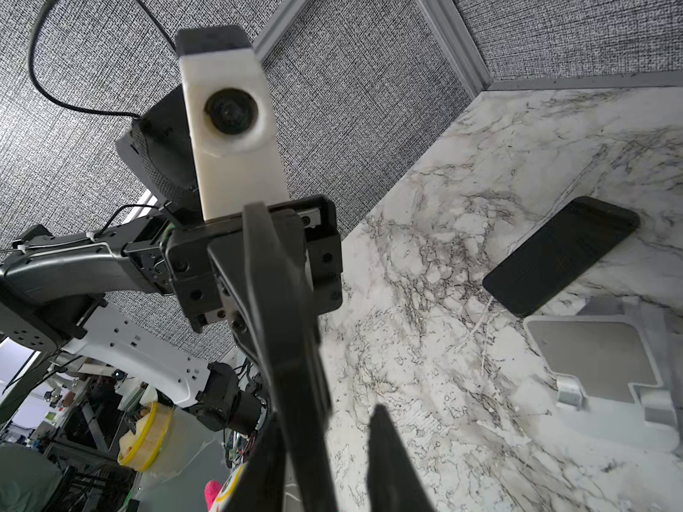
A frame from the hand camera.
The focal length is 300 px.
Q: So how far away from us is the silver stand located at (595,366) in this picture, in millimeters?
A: about 223 millimeters
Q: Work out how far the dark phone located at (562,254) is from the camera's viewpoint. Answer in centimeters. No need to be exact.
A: about 33 centimeters
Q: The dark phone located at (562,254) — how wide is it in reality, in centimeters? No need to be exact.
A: about 7 centimeters
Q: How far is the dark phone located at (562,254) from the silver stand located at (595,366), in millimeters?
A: about 146 millimeters
